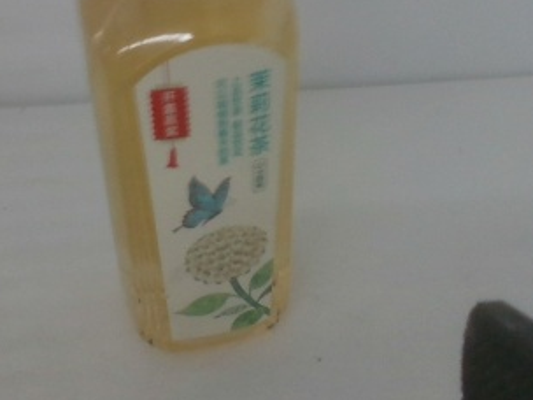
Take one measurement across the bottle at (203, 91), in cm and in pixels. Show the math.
Physical size ≈ 5.9 cm
Edges: (96, 105), (297, 79)
Size in pixels = √((297 − 96)² + (105 − 79)²) = 203 px
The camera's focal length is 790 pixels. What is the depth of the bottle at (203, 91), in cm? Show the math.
Depth = focal length × physical size / size in pixels = 790 × 5.9 / 203 = 23.0 cm
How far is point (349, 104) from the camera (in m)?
0.42
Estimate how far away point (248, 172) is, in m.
0.24
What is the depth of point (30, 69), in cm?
42.9
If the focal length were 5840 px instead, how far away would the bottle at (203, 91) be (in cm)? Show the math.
Depth = focal length × physical size / size in pixels = 5840 × 5.9 / 203 = 169.7 cm
